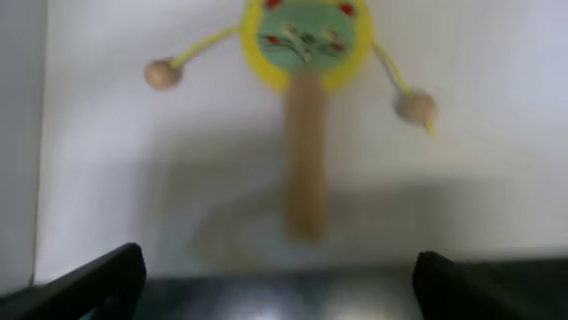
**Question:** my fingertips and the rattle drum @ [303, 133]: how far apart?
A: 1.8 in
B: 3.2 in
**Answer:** A

